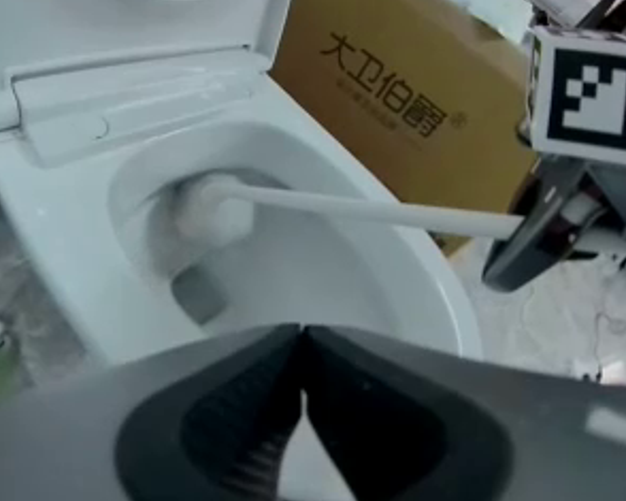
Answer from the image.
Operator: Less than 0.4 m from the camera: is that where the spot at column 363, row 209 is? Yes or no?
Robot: yes
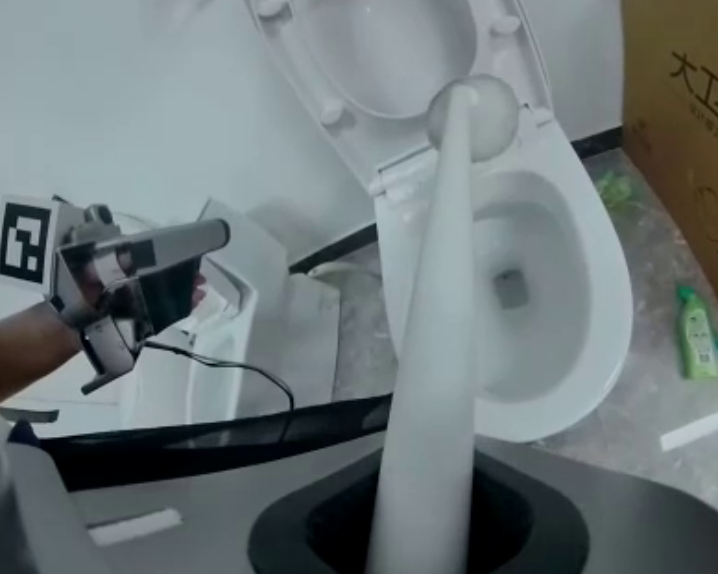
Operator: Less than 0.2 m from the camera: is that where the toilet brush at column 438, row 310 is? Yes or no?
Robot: yes
